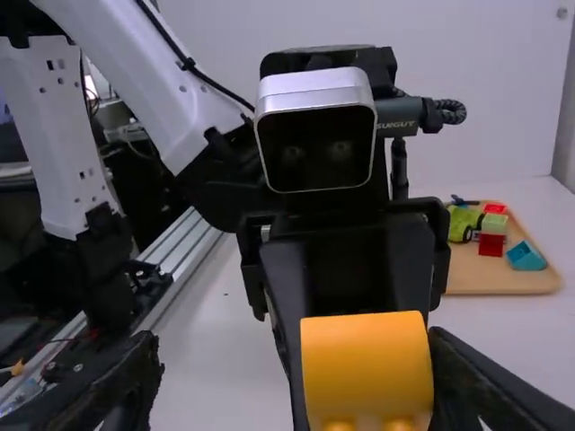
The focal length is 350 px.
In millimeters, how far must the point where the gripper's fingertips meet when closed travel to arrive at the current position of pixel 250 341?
391

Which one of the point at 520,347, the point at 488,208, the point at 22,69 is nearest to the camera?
the point at 22,69

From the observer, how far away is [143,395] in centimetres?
8.7

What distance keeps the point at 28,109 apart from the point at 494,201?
0.730m

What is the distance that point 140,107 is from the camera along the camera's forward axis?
0.844 ft

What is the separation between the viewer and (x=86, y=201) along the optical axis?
376 mm

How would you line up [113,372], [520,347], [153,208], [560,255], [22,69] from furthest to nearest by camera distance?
[153,208], [560,255], [520,347], [22,69], [113,372]

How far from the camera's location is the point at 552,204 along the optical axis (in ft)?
2.073

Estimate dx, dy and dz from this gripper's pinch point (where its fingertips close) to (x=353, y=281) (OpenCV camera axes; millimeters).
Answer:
(26, -9, 50)

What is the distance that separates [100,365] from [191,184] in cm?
19.9

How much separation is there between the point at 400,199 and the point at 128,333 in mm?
423

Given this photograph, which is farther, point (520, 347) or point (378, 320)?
point (520, 347)

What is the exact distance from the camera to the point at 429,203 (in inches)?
6.51

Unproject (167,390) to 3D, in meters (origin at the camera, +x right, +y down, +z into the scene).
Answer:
(-0.143, 0.201, 0.413)

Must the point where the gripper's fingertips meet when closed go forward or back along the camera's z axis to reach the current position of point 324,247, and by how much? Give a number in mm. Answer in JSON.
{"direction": "forward", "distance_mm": 53}

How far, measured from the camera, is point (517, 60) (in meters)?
0.655

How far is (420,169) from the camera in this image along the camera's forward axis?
0.782 meters

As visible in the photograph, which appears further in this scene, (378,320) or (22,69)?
(22,69)

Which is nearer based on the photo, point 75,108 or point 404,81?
point 75,108

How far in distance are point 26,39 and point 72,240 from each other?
19.4 cm

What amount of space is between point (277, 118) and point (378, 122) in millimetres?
37

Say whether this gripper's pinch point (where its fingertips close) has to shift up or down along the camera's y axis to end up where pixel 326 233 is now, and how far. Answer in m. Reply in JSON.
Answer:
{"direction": "up", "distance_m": 0.029}

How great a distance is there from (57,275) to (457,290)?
0.500m

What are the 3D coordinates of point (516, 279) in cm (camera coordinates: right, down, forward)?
(30.6, 8.1, 47.0)

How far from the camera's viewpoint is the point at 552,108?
67.9 cm

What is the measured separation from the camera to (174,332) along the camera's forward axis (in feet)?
1.646

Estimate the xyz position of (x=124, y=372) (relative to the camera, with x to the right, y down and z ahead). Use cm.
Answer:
(-3.6, 3.4, 7.7)
